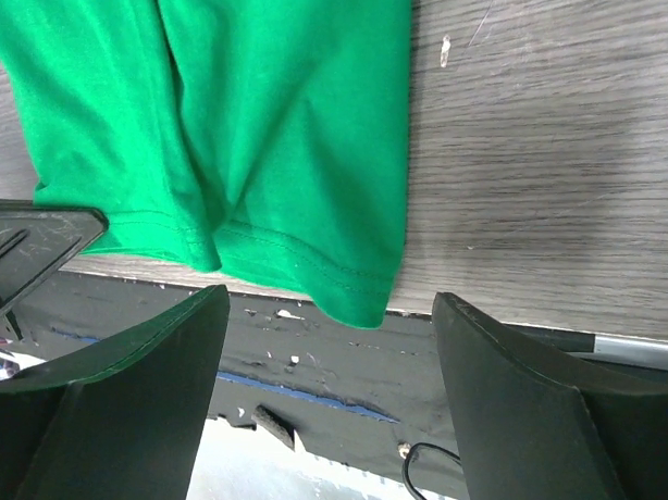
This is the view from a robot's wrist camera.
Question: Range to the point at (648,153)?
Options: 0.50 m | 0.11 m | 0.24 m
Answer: 0.11 m

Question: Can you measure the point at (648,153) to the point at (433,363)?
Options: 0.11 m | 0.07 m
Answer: 0.11 m

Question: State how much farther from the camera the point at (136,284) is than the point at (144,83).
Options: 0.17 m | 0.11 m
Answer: 0.11 m

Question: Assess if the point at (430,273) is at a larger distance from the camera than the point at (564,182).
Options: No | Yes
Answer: Yes

